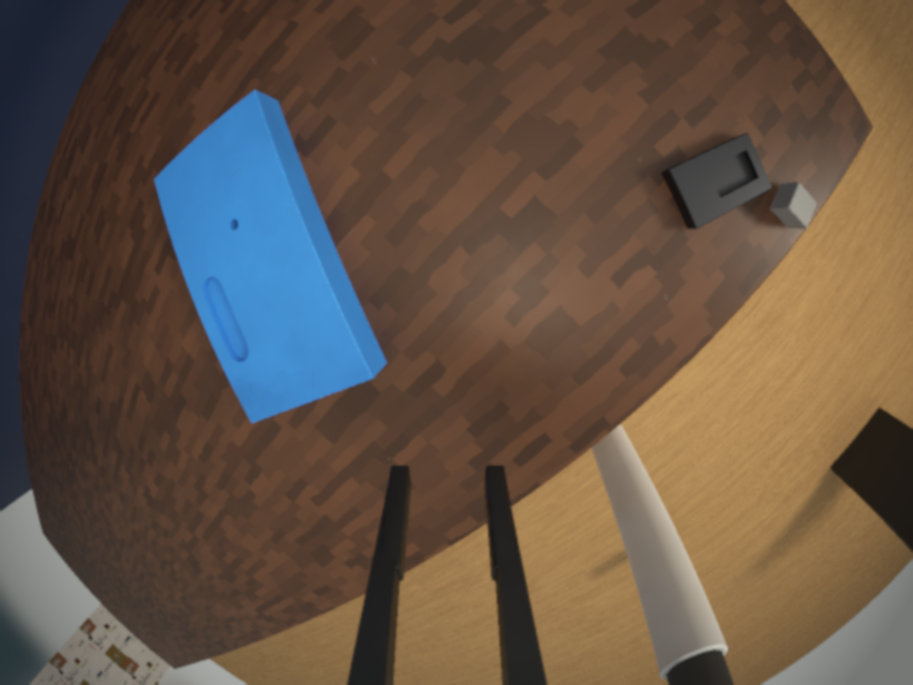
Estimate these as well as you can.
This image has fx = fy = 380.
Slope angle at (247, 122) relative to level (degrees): 0
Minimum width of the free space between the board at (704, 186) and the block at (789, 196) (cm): 1.1
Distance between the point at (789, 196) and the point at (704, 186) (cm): 6.4
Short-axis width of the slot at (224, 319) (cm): 1.9
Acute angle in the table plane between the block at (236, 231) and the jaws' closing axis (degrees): 67
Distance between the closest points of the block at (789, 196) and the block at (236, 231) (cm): 26.4
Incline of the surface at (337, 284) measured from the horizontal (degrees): 89
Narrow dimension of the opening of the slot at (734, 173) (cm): 1.8
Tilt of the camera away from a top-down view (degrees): 17
